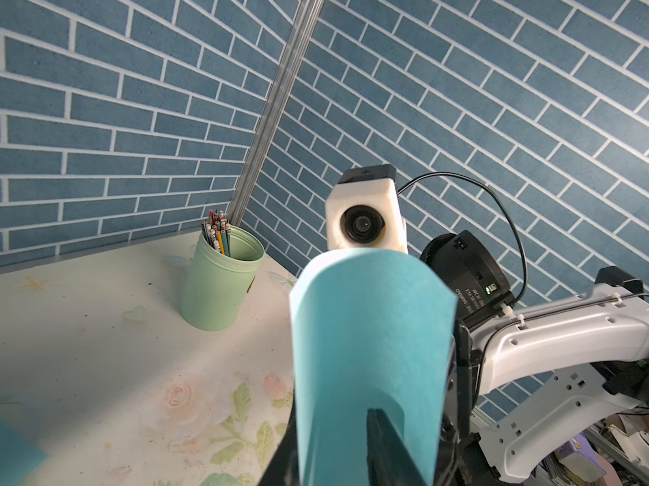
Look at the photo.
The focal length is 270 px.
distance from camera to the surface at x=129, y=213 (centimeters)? Approx. 58 centimeters
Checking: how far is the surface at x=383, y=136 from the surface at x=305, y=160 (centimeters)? Approx. 21 centimeters
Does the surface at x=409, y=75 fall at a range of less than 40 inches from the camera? Yes
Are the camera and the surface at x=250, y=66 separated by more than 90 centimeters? No
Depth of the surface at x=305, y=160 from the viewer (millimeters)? Approx. 745 millimeters
